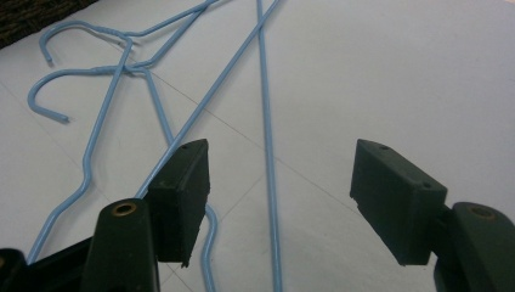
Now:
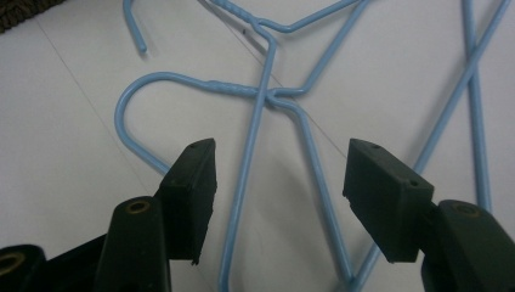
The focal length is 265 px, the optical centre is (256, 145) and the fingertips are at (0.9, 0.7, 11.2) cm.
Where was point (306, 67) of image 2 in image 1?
[155, 51]
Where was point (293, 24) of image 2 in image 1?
[145, 30]
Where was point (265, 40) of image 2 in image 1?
[126, 42]
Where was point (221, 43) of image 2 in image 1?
[102, 50]
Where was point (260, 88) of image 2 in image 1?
[120, 63]
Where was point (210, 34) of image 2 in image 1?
[96, 47]
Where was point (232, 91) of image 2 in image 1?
[106, 70]
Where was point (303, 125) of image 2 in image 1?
[149, 80]
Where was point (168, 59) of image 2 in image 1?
[68, 64]
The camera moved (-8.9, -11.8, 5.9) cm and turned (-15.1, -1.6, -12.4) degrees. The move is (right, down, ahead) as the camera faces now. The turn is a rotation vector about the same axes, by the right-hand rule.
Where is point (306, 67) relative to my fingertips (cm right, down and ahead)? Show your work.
Match in image 1: (155, 51)
Lens distortion: small
Corrected for the turn = (155, 51) rotated by (15.1, 1.6, 12.4) degrees = (182, -59)
Shift in y = -59 - 67 = -126 px
Pixels from centre = -59 - 145 = -204 px
Depth = (focal length * move down - pixels from centre * move ahead) / shift = (265 * (-11.8) - (-204) * 5.9) / (-126) = (-3127 - (-1203.6)) / (-126) = -1923.4 / (-126) = 15.3 cm
Right of the camera = (x - centre x) * depth / focal length = (306 - 256) * 15.3 / 265 = 2.9 cm
Down from the camera = (y - centre y) * depth / focal length = (67 - 145) * 15.3 / 265 = -4.5 cm
From the fingertips = (right, down, depth) - fingertips = (2.9, -4.5, 15.3) - (0.9, 0.7, 11.2) = (2.0, -5.2, 4.1) cm
Between the fingers? no
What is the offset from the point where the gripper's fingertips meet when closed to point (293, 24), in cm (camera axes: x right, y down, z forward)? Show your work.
Match in image 1: (145, 30)
Lens distortion: small
Corrected for the turn = (145, 30) rotated by (15.1, 1.6, 12.4) degrees = (174, -90)
Shift in x = 174 - 293 = -119 px
Pixels from centre = 174 - 256 = -82 px
Depth = (focal length * move right - pixels from centre * move ahead) / shift = (265 * (-8.9) - (-82) * 5.9) / (-119) = (-2358.5 - (-483.8)) / (-119) = -1874.7 / (-119) = 15.8 cm
Right of the camera = (x - centre x) * depth / focal length = (293 - 256) * 15.8 / 265 = 2.2 cm
Down from the camera = (y - centre y) * depth / focal length = (24 - 145) * 15.8 / 265 = -7.2 cm
From the fingertips = (right, down, depth) - fingertips = (2.2, -7.2, 15.8) - (0.9, 0.7, 11.2) = (1.3, -7.9, 4.6) cm
Between the fingers? no
